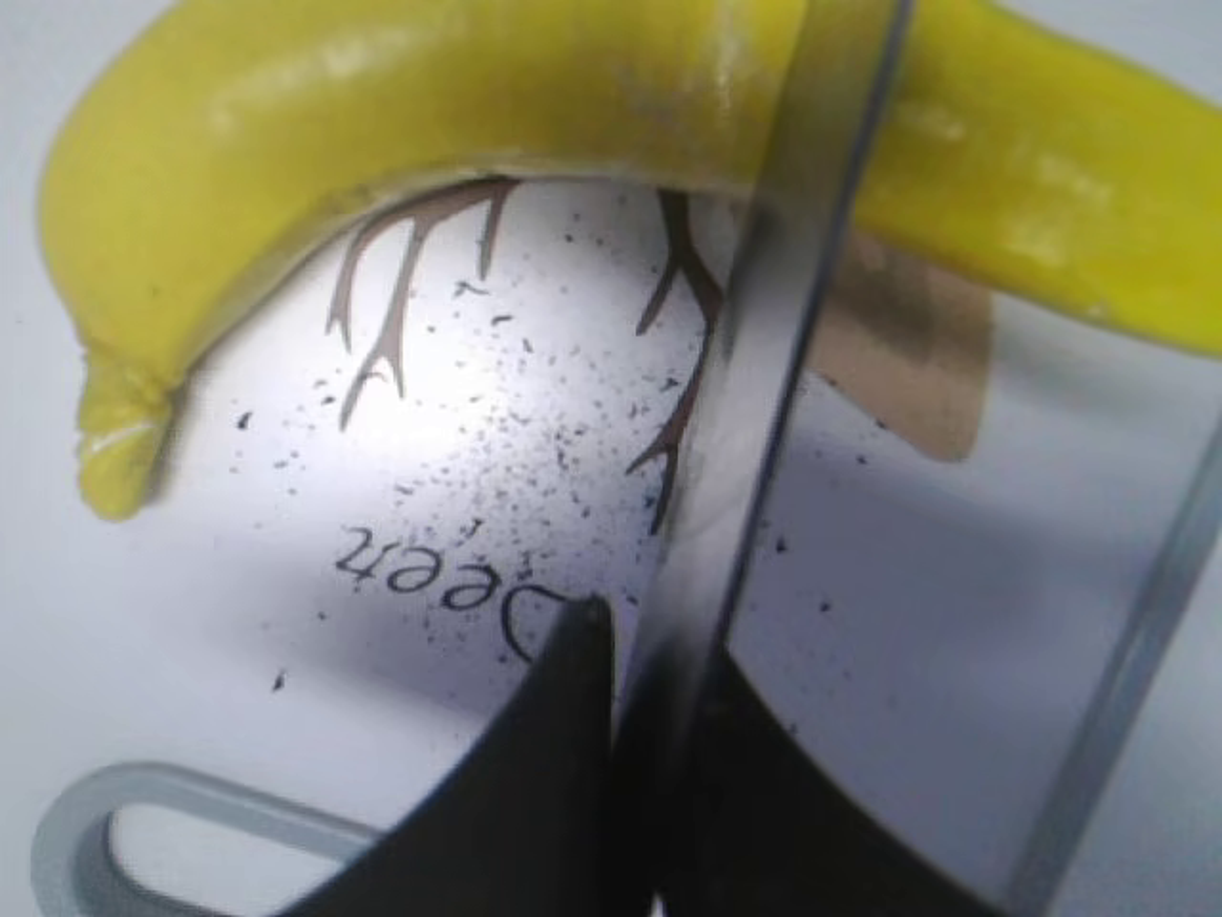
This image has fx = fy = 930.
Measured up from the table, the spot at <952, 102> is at 31 mm.
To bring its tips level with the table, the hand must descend 42 mm.
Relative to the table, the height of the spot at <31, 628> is 0 mm.
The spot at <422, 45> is 30 mm above the table.
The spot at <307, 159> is 25 mm above the table.
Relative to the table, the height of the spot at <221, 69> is 29 mm.
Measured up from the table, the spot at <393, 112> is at 27 mm.
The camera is 151 mm above the table.
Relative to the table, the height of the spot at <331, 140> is 25 mm.
